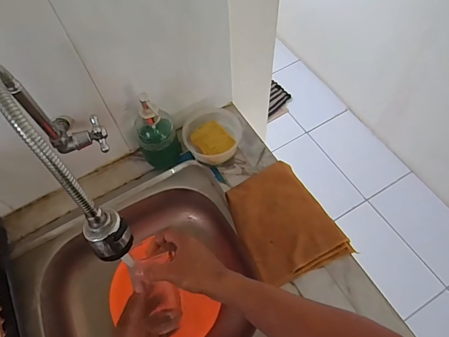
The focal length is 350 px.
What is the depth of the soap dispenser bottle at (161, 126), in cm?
65.5
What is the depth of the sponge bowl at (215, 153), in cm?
70.2
